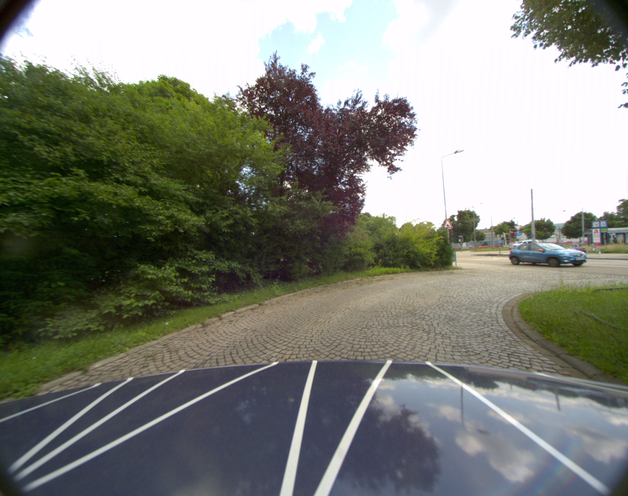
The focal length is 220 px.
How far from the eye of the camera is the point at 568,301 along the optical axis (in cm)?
622

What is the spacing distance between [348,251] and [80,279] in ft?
37.9

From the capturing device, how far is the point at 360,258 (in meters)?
13.5

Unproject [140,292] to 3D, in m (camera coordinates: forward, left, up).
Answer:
(4.45, 3.53, -0.85)

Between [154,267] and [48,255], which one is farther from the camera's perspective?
[154,267]

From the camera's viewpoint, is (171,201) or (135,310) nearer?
(135,310)

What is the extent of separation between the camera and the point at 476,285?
10512mm

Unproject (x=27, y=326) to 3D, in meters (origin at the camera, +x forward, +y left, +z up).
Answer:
(3.45, 4.49, -1.19)

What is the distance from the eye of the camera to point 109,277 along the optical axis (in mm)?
4751

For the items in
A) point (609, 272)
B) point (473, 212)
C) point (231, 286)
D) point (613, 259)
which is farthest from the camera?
point (473, 212)

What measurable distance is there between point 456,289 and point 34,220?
12.4 meters

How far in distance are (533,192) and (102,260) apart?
53.9m

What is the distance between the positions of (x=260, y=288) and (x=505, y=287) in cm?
1080

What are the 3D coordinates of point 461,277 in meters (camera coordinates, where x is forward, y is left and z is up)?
(13.32, -8.85, -1.62)

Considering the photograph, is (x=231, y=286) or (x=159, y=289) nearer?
(x=159, y=289)

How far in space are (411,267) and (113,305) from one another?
15.4 metres

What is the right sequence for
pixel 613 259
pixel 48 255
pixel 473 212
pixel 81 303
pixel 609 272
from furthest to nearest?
pixel 473 212 > pixel 613 259 > pixel 609 272 > pixel 81 303 > pixel 48 255

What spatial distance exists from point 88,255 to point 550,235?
100445mm

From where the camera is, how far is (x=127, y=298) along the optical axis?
14.0 feet

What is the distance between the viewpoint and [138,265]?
16.7ft

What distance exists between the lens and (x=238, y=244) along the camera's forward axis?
787cm

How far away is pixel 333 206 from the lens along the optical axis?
11.8m

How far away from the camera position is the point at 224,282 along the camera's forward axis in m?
7.52
